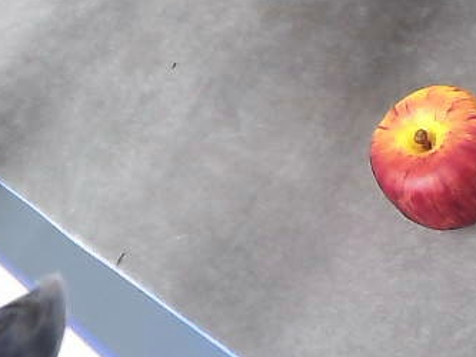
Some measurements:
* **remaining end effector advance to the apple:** 0.182 m
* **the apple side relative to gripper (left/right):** right
